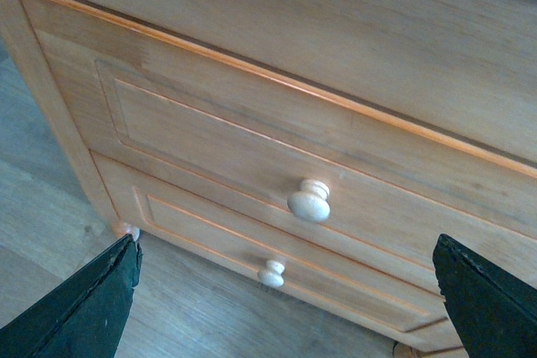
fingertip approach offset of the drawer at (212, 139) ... 12.1 centimeters
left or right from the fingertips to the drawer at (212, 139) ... Left
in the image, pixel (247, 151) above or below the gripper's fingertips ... Above
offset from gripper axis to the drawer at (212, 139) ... 3.1 centimeters left and 2.8 centimeters down
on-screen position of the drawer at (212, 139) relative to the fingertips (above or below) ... Above
